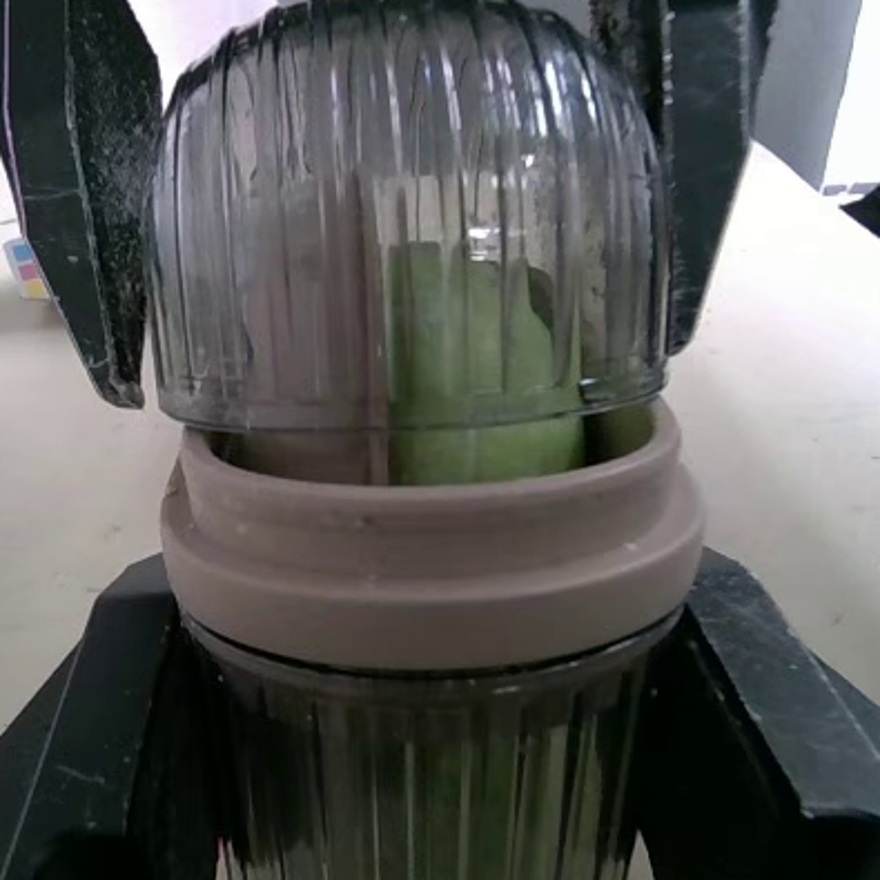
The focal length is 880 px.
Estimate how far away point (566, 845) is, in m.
0.07
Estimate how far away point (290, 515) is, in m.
0.06
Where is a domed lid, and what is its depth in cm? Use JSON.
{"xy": [448, 132], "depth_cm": 5.9}
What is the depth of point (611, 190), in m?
0.06
